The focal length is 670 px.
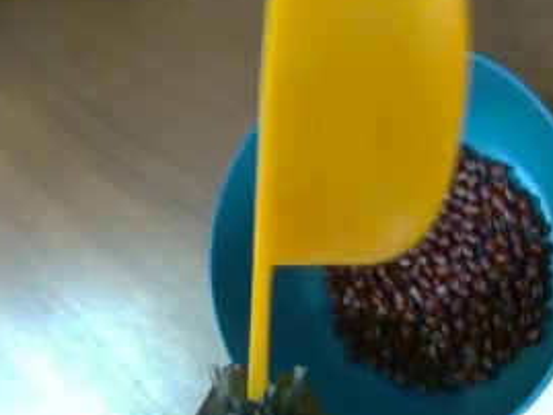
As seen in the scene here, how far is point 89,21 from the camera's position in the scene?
1.919 ft

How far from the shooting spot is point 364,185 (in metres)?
0.102

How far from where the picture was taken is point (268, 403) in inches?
3.28

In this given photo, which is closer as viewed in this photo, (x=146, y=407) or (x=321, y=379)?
(x=321, y=379)

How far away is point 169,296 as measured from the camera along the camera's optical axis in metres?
0.465

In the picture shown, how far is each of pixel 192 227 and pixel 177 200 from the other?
0.084 ft

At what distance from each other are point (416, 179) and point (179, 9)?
452 mm

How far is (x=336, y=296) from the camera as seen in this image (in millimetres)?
340

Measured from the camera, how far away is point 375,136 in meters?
0.100

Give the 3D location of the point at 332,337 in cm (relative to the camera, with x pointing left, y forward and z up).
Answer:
(-2.7, 33.4, -6.4)

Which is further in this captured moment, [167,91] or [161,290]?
[167,91]

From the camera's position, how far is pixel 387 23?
0.325 ft

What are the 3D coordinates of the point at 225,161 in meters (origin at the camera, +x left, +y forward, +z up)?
(0.035, 0.459, 0.032)

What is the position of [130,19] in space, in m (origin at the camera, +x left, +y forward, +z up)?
(0.123, 0.552, 0.159)

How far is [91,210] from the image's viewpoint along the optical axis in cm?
53.2

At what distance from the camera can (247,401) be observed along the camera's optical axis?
83 mm

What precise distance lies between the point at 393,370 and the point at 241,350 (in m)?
0.072

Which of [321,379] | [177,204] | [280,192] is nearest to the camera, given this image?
[280,192]

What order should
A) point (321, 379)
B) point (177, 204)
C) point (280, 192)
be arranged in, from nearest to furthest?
point (280, 192) < point (321, 379) < point (177, 204)

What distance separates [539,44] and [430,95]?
27.8 centimetres

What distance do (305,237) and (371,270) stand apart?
232 mm

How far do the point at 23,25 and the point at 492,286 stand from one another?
54.1 cm
